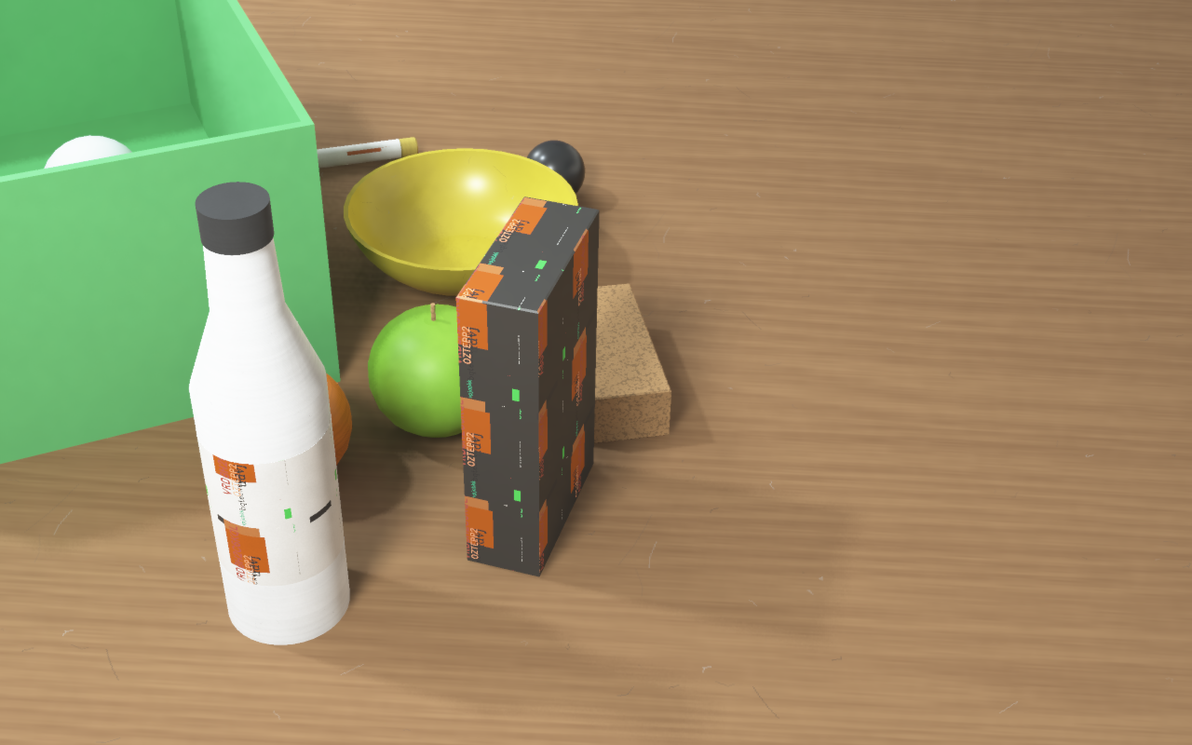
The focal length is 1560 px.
is the bowl at 443,211 more distant from the lens than the box at 528,382
Options: No | Yes
=> Yes
For this image, determine the depth of the bottle at 264,433.
Options: 67 cm | 125 cm
=> 67 cm
For this image, determine the depth of the point at 669,219.
Options: 70 cm | 107 cm
=> 107 cm
Which of the two, the point at 85,68 or the point at 163,418, is further from the camera?
Options: the point at 163,418 | the point at 85,68
=> the point at 85,68
How much distance lies between the bowl at 443,211 and the bottle at 264,433, point to point?
Options: 396 cm | 40 cm | 86 cm | 185 cm
=> 40 cm
Looking at this photo, would you say the point at 509,741 is nearer to the camera than the point at 640,227?
Options: Yes | No
=> Yes
How much farther from the camera is the point at 21,12 than the point at 440,268?
Options: 16 cm | 34 cm
=> 16 cm
